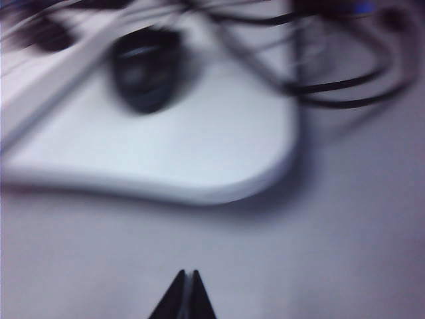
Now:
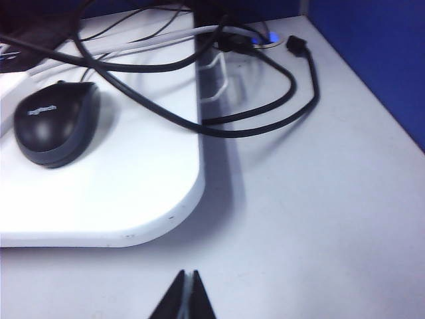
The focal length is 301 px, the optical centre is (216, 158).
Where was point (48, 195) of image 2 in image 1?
[136, 138]
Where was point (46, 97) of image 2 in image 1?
[140, 41]
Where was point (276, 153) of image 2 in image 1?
[362, 132]
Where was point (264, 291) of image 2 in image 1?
[339, 272]
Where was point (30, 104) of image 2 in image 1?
[124, 45]
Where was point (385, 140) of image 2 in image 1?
out of view
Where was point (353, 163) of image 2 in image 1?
out of view
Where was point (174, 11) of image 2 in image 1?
out of view
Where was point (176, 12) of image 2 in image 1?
out of view
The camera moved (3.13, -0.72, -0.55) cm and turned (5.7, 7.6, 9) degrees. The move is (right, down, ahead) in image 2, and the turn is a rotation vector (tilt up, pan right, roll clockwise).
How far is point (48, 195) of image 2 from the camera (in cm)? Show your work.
Same point in image 1: (136, 138)
Lens distortion: small
With the camera's turn undone = (136, 138) rotated by (-5.7, -7.6, -9) degrees = (92, 184)
Shift in x = 92 - 48 = 44 px
Pixels from centre = 92 - 216 = -124 px
Depth = (focal length * move right - pixels from centre * move ahead) / shift = (301 * 3.13 - (-124) * (-0.55)) / 44 = (942.13 - 68.2) / 44 = 873.93 / 44 = 19.9 cm
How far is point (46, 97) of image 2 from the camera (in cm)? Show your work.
Same point in image 1: (140, 41)
Lens distortion: small
With the camera's turn undone = (140, 41) rotated by (-5.7, -7.6, -9) degrees = (83, 86)
Shift in x = 83 - 46 = 37 px
Pixels from centre = 83 - 216 = -133 px
Depth = (focal length * move right - pixels from centre * move ahead) / shift = (301 * 3.13 - (-133) * (-0.55)) / 37 = (942.13 - 73.15) / 37 = 868.98 / 37 = 23.5 cm
